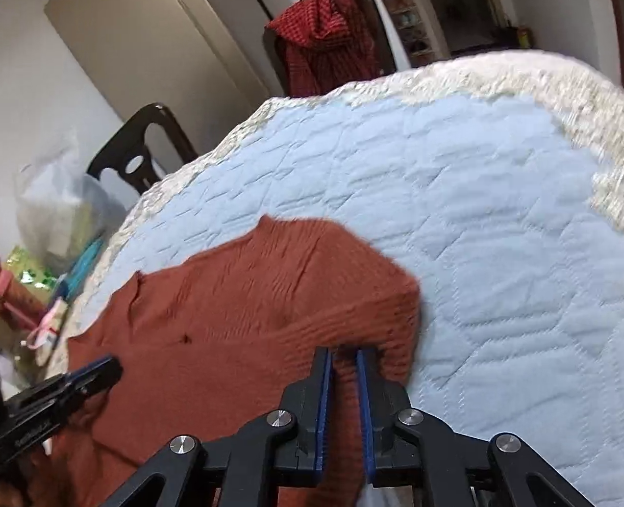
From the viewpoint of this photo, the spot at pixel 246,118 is 99 centimeters away.
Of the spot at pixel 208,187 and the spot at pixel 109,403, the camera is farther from the spot at pixel 208,187.
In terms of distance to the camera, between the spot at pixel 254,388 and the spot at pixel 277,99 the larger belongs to the spot at pixel 277,99.
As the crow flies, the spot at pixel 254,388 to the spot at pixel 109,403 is 14 centimeters.
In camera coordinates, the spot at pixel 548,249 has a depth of 11 centimeters.
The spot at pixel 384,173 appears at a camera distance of 21 centimeters.
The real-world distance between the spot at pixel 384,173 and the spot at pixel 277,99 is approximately 29 centimeters.
